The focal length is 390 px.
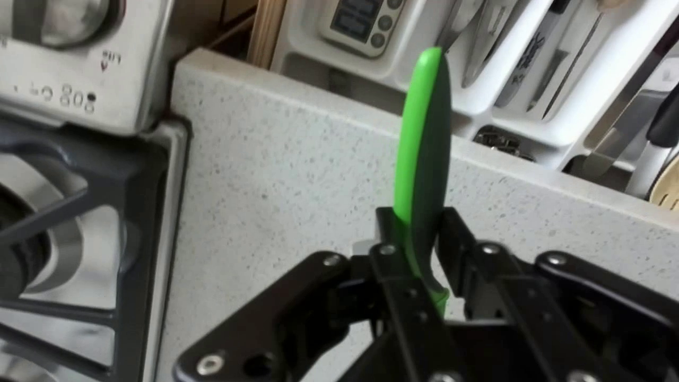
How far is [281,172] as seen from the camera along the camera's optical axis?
0.822 feet

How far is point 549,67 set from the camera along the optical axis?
14.07 inches

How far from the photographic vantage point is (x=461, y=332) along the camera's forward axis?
9.2 cm

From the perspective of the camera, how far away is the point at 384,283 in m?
0.102

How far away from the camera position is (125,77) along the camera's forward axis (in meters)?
0.197

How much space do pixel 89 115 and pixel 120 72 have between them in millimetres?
27

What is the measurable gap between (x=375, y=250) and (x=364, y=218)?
141 mm

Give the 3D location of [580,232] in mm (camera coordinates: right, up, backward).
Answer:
(168, -28, -274)

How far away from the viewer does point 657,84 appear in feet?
1.111

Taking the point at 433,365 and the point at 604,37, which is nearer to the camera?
the point at 433,365

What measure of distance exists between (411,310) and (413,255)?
64 mm

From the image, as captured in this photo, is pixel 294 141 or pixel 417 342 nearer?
pixel 417 342

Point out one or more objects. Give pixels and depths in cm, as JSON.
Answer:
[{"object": "timer", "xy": [358, 20], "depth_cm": 32.9}, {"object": "pale speckled kitchen counter", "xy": [276, 175], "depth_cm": 25.2}]

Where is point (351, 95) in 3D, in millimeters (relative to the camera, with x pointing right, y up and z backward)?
(10, 89, -355)

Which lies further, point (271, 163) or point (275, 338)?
point (271, 163)

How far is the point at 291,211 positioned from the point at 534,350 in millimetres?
204

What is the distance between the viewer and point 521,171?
259mm

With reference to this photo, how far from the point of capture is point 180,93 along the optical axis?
22.4cm
